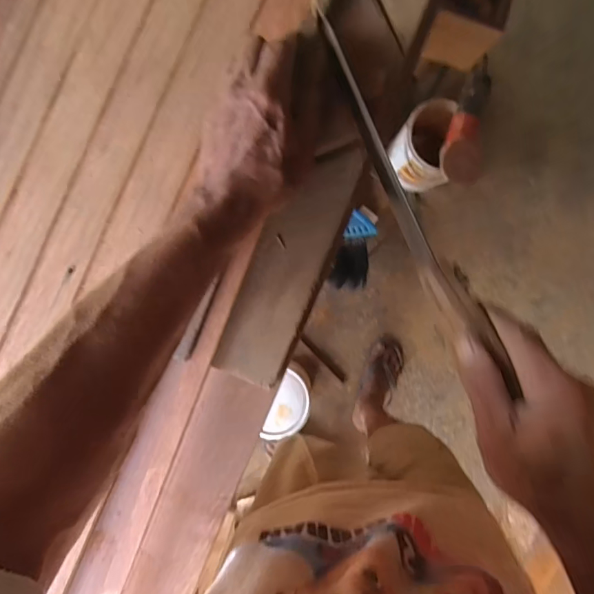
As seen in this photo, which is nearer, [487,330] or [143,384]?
[143,384]

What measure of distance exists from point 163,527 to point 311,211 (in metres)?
0.308

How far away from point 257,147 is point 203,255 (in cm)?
8.8

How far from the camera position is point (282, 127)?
1.015 feet

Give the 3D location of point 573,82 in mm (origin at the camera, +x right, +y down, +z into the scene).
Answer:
(822, -638, 1299)

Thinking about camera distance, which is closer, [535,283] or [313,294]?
[313,294]

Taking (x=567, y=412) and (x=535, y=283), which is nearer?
(x=567, y=412)

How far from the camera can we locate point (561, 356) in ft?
4.039

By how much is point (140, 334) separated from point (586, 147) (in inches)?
59.33

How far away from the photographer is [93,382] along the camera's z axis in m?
0.227

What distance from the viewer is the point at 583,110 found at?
130.5 cm

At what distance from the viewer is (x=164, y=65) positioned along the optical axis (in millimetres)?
419

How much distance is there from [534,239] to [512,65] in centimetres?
56.5

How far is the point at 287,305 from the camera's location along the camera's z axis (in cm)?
37.1

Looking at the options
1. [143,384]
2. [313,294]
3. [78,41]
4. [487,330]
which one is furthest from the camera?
[78,41]

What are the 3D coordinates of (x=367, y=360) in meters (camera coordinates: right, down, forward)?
(0.200, 0.178, 1.237)

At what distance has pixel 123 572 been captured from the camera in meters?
0.359

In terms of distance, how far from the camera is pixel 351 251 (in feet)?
3.762

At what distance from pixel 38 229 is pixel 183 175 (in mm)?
146

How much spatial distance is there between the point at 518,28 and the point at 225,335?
1.459 m

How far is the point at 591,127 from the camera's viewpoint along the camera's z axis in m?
1.297

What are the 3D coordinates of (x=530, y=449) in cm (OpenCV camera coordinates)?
(14.1, 9.3, 26.5)

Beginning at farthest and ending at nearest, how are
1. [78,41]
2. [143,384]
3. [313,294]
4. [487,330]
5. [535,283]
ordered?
[535,283], [78,41], [313,294], [487,330], [143,384]
